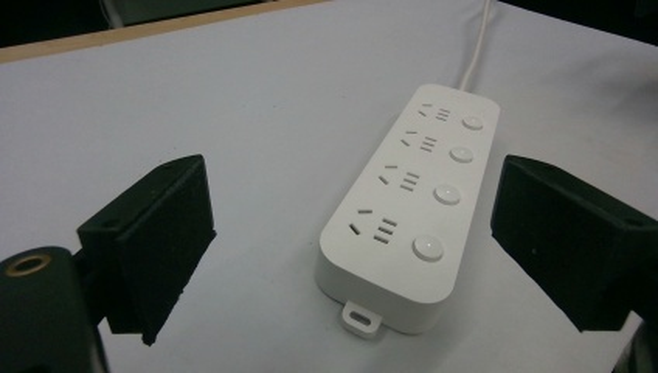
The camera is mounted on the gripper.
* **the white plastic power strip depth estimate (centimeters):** 17.2
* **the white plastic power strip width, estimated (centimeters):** 6.7
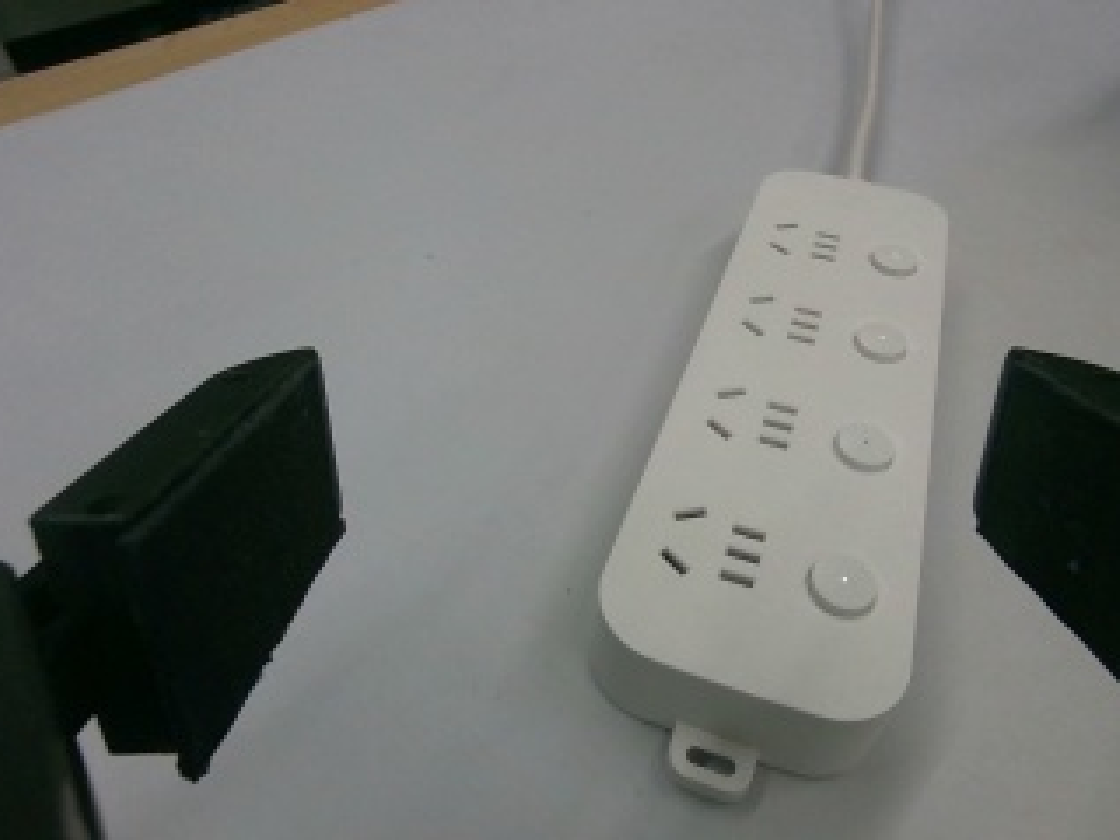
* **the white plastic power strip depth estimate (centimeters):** 15.7
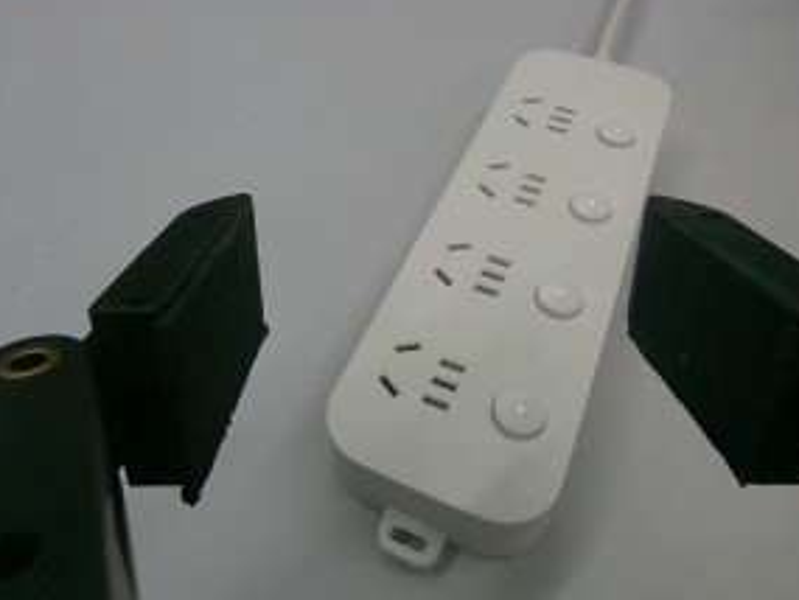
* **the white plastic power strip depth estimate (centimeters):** 17.4
